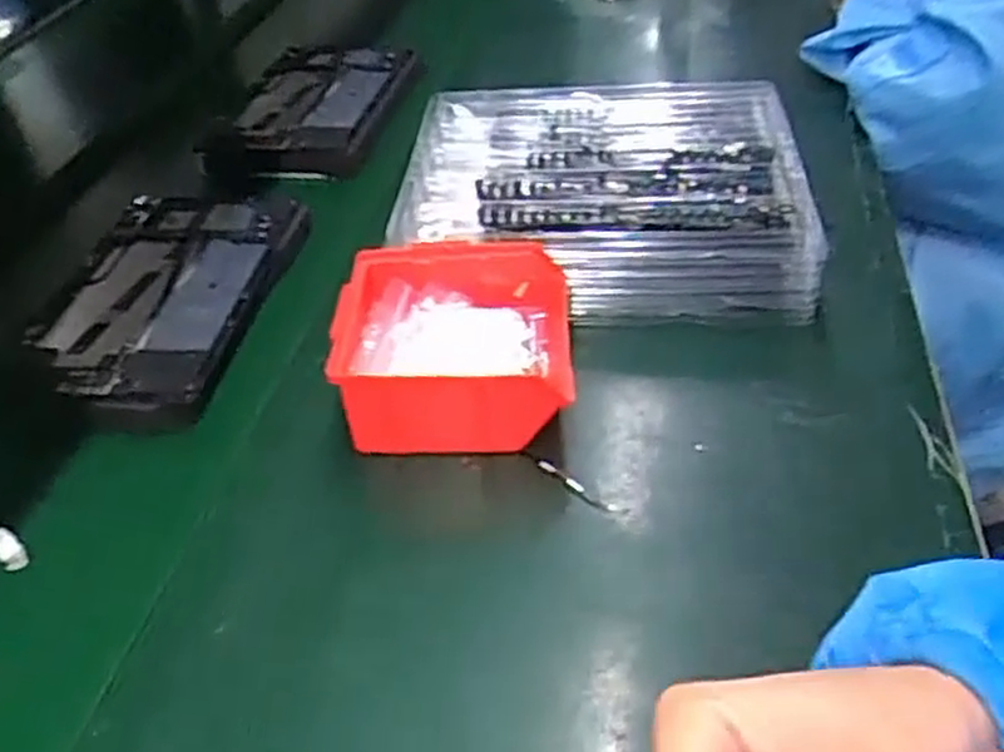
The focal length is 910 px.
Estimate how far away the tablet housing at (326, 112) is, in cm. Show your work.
Endpoints: (252, 170), (418, 57)
Real span ~ 20.3 cm
Span in the image = sqrt((418 - 252)**2 + (170 - 57)**2) = 201 px
Distance = focal length * real span / span in the image = 910 * 20.3 / 201 = 91.9 cm
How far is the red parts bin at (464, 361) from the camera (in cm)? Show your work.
Endpoints: (324, 364), (573, 364)
Real span ~ 15.3 cm
Span in the image = 573 - 324 = 249 px
Distance = focal length * real span / span in the image = 910 * 15.3 / 249 = 55.9 cm
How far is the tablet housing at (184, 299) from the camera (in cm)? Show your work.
Endpoints: (285, 196), (98, 426)
Real span ~ 22.0 cm
Span in the image = sqrt((285 - 98)**2 + (426 - 196)**2) = 296 px
Distance = focal length * real span / span in the image = 910 * 22.0 / 296 = 67.6 cm
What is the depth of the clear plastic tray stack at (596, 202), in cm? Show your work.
Endpoints: (384, 236), (827, 236)
Real span ~ 33.0 cm
Span in the image = 827 - 384 = 443 px
Distance = focal length * real span / span in the image = 910 * 33.0 / 443 = 67.8 cm
